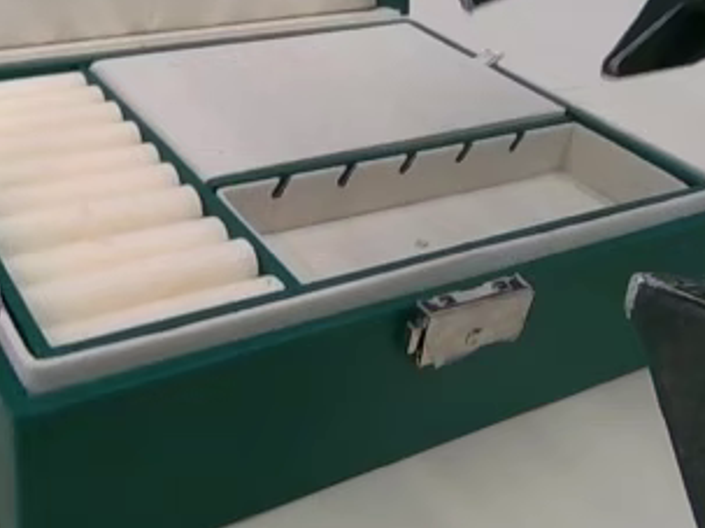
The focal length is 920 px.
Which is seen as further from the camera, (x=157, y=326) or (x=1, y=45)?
(x=1, y=45)

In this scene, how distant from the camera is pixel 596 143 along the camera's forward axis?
0.328 metres

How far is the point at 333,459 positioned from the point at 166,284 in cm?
6.3

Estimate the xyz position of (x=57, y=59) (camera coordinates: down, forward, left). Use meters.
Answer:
(-0.073, 0.315, 0.105)

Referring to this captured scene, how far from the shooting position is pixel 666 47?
189 millimetres

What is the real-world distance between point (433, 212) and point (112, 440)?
0.474ft

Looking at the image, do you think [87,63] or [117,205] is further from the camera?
[87,63]

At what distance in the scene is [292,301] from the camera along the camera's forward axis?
0.206 meters

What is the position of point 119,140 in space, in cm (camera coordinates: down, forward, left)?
(-3.8, 28.1, 7.3)

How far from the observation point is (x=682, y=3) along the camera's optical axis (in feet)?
0.592

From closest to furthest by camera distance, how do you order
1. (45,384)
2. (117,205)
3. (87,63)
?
1. (45,384)
2. (117,205)
3. (87,63)

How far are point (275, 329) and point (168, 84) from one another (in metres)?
0.136

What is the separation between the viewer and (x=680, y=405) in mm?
96

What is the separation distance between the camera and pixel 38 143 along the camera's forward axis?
274 mm

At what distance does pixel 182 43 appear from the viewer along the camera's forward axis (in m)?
0.343

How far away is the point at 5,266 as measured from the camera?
0.709 feet

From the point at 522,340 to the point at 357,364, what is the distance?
55mm
